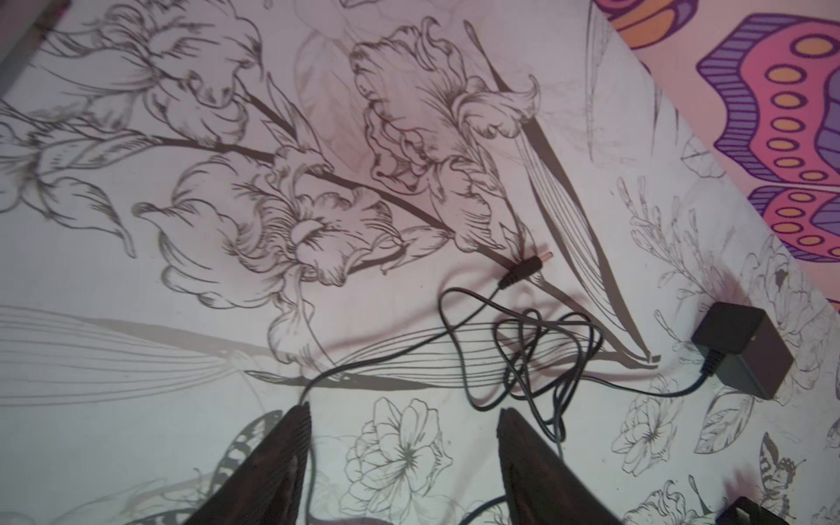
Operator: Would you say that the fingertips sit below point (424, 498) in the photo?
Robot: no
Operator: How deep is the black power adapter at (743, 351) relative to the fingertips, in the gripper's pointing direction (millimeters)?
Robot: 72 millimeters
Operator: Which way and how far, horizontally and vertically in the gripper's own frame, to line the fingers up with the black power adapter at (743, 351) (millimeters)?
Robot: right 207 millimeters and down 40 millimeters
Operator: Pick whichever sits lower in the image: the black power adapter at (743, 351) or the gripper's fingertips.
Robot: the gripper's fingertips
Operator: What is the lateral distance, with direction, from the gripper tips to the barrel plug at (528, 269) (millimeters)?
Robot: right 68 millimeters
